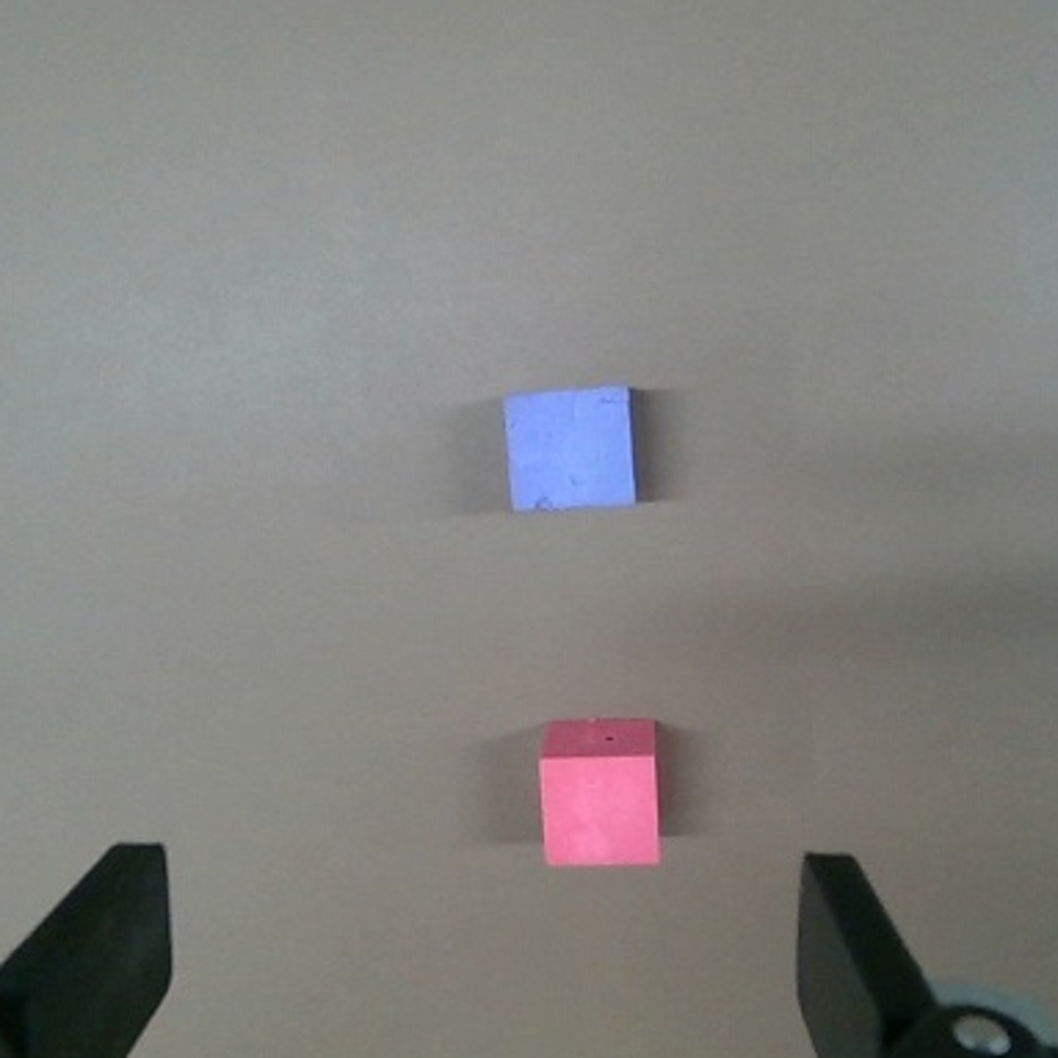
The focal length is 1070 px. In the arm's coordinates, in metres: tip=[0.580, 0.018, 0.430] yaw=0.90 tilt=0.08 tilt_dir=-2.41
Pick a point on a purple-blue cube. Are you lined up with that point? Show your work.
Purple-blue cube: pixel (567, 448)
Where the gripper would land: (597, 561)
Offset right in the picture ≈ -0.012 m
Offset up in the picture ≈ 0.065 m
Picture right, in the arm's axes = (cos(yaw), sin(yaw)) = (cos(0.90), sin(0.90)) = (0.622, 0.783)
Picture up, in the arm's axes = (-sin(yaw), cos(yaw)) = (-0.783, 0.622)
Move = offset right × picture right + offset up × picture up = -0.012 × (0.622, 0.783) + 0.065 × (-0.783, 0.622) = (-0.058, 0.031) m
Goal = tip + move = (0.580, 0.018) + (-0.058, 0.031) = (0.522, 0.049) m
Length of the move = √((-0.058)² + 0.031²) = 0.066 m
Lined up (within 0.02 m)? 0.066 ≥ 0.02, so no
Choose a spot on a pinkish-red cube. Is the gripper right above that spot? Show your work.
Pinkish-red cube: pixel (600, 794)
Where the gripper would land: (597, 561)
Offset right in the picture ≈ 0.002 m
Offset up in the picture ≈ -0.115 m
Picture right, in the arm's axes = (cos(yaw), sin(yaw)) = (cos(0.90), sin(0.90)) = (0.622, 0.783)
Picture up, in the arm's axes = (-sin(yaw), cos(yaw)) = (-0.783, 0.622)
Move = offset right × picture right + offset up × picture up = 0.002 × (0.622, 0.783) + (-0.115) × (-0.783, 0.622) = (0.091, -0.070) m
Goal = tip + move = (0.580, 0.018) + (0.091, -0.070) = (0.671, -0.052) m
Length of the move = √(0.091² + (-0.070)²) = 0.115 m
Lined up (within 0.02 m)? 0.115 ≥ 0.02, so no
